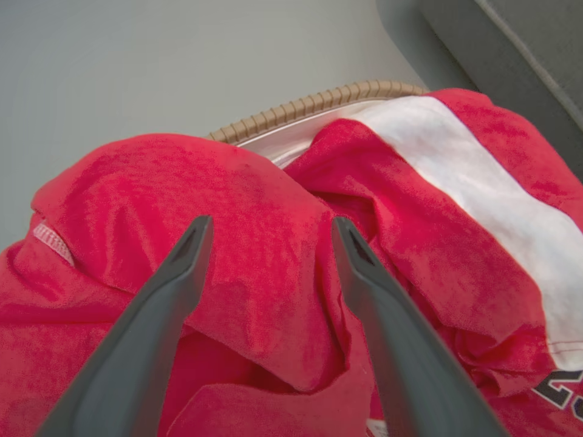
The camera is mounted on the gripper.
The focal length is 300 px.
1. How far does the plain red garment at (178,181) lie from the point of view of this shot (mm)? Roughly is fine.
about 147 mm
2. Please tell me the depth of the spot at pixel (145,321) as seen from the camera. In mm, please. Roughly is fine.
about 66 mm
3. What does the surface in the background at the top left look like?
It is a plain, smooth grey surface.
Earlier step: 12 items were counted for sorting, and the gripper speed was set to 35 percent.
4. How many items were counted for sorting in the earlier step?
12 items
5. Who is nearer to the camera, the spot at pixel (313,159) or the spot at pixel (70,364)?
the spot at pixel (70,364)
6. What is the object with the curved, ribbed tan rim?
A basket
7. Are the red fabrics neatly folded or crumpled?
Crumpled
8. I need to know which is nearer the camera, the spot at pixel (279,350) or the spot at pixel (277,21).
the spot at pixel (279,350)
